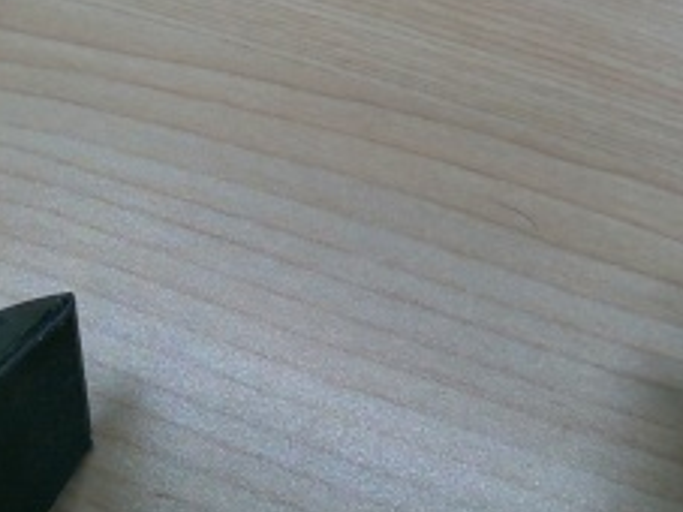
Prompt: is the camera less than 20 centimetres away from the spot at (166, 341)
Response: Yes

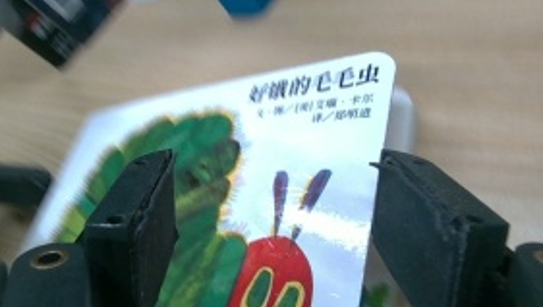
Prompt: is the camera less than 9 centimetres away from the spot at (84, 273)
Response: Yes

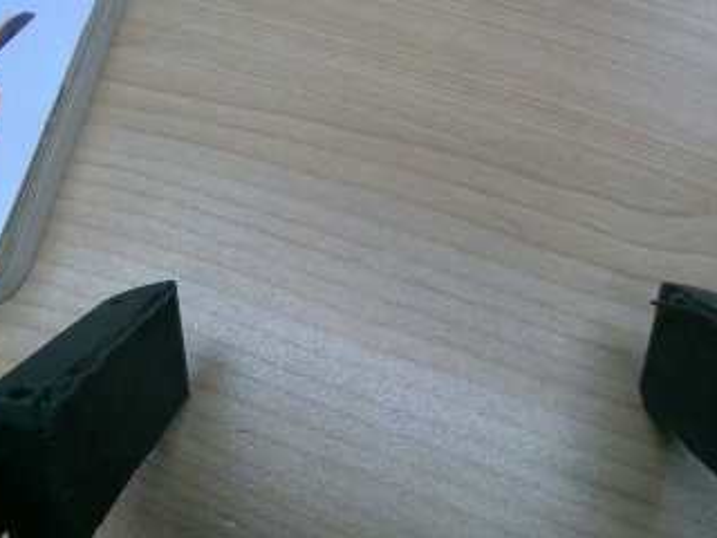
Prompt: is the camera less than 20 centimetres away from the spot at (653, 436)
Response: Yes

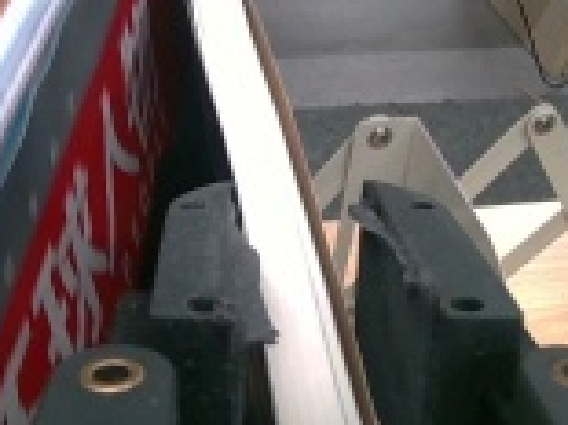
Prompt: is the camera less than 15 centimetres away from the spot at (188, 360)
Response: Yes

